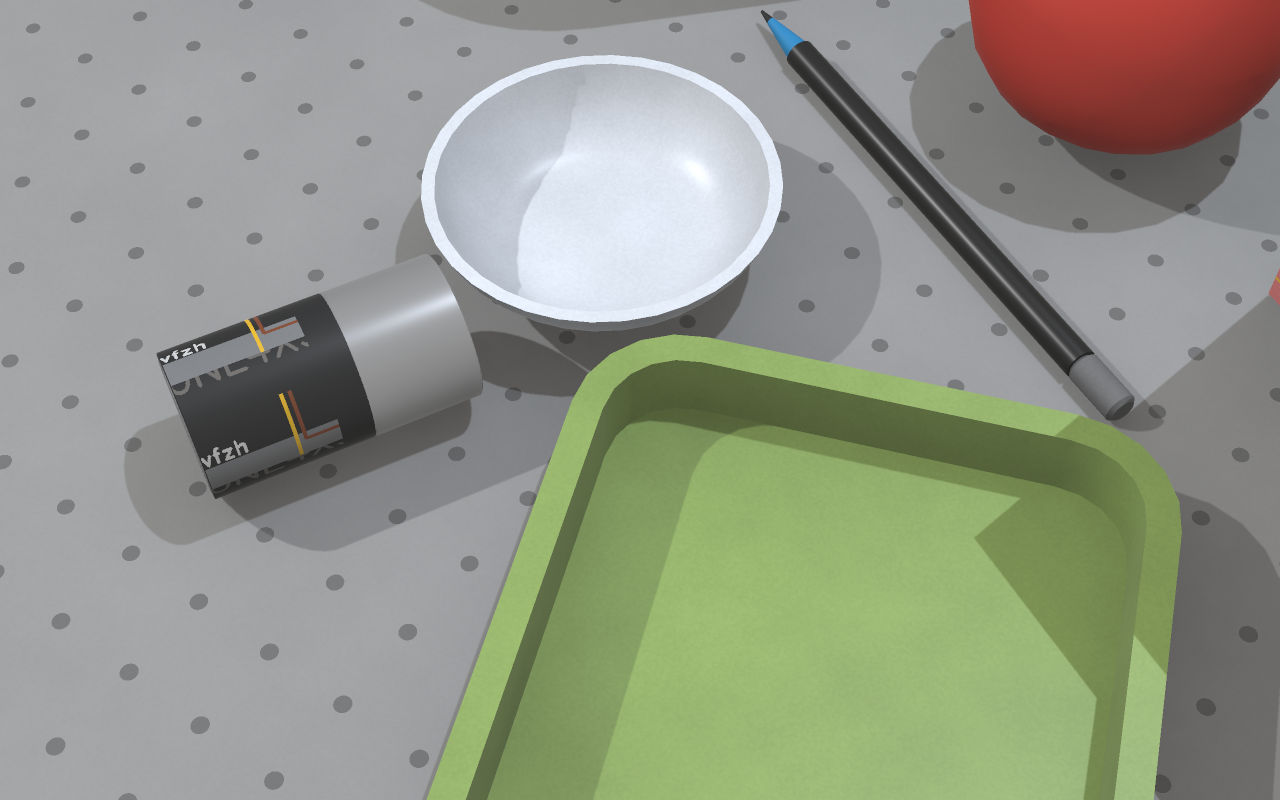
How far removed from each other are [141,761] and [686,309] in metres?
0.146

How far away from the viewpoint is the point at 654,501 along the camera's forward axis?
0.366 m

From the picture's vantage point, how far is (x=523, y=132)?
41.9cm

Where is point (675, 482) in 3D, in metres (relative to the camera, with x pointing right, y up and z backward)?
(0.008, -0.018, -0.369)

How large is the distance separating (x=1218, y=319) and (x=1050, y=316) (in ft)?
0.137

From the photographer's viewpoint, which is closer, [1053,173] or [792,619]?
[792,619]

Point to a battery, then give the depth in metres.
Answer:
[322,374], 0.353 metres

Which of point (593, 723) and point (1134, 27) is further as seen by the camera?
point (1134, 27)

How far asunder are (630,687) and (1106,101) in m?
0.170

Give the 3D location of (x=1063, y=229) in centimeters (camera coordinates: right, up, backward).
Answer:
(10.1, 4.1, -41.4)

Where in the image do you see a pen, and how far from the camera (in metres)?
[957,227], 0.405 metres

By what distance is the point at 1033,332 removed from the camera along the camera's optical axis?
15.36 inches

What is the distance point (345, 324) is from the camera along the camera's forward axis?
0.357 metres

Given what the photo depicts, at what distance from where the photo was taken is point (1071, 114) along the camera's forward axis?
39.7cm

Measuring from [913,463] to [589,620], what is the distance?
0.258 ft

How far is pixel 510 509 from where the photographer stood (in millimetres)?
369

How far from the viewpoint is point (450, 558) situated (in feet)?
1.187

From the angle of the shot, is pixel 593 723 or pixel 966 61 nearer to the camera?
pixel 593 723

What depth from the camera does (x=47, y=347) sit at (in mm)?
396
